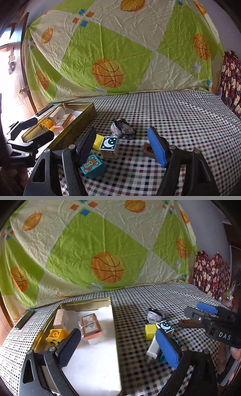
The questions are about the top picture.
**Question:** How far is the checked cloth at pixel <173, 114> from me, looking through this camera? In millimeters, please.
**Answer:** 273mm.

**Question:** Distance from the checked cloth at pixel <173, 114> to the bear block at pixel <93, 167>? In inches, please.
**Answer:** 10.8in.

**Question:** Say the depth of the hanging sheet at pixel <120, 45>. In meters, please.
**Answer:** 0.368m.

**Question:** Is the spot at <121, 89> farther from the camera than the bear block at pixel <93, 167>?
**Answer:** Yep.

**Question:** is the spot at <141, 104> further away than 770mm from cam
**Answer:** Nope.

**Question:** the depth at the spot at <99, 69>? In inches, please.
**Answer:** 16.9in.

